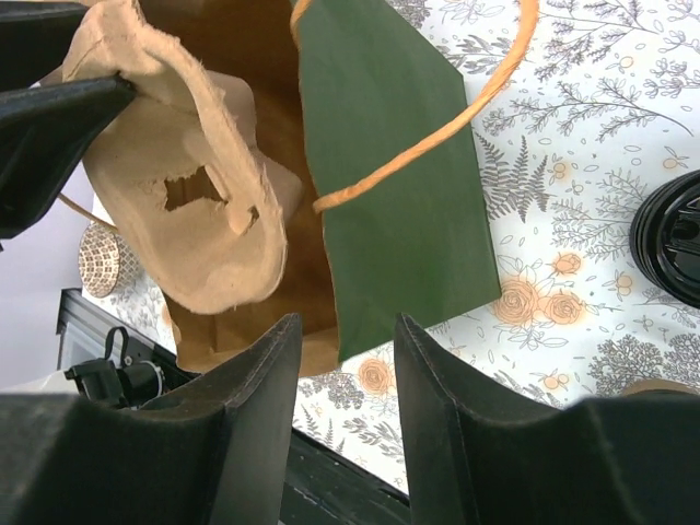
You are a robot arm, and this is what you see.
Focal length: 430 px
Q1. Could you estimate how far the spot at (615, 370) is from the camera? Measure in inches.
A1. The distance from the camera to the spot at (615, 370) is 14.0 inches.

Q2. Estimate the camera's range to the spot at (223, 137). Measure in inches.
A2. The spot at (223, 137) sits 5.3 inches from the camera.

Q3. In this picture, how far from the camera is the spot at (649, 265)? Measure in inches.
A3. From the viewpoint of this photo, the spot at (649, 265) is 10.9 inches away.

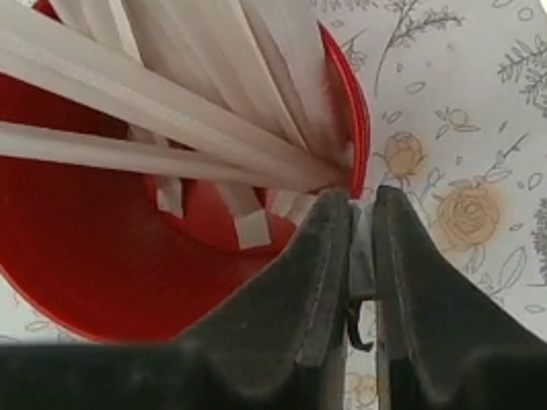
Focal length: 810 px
Q4. Could you estimate how far the spot at (118, 196) is from the camera? Measure in inches.
A4. The distance from the camera to the spot at (118, 196) is 10.7 inches.

Q5. Estimate the camera's range to the spot at (315, 227). Measure in inches.
A5. The spot at (315, 227) sits 4.9 inches from the camera.

Q6. In this picture, how far from the camera is the spot at (418, 324)? Measure in inches.
A6. From the viewpoint of this photo, the spot at (418, 324) is 3.4 inches away.

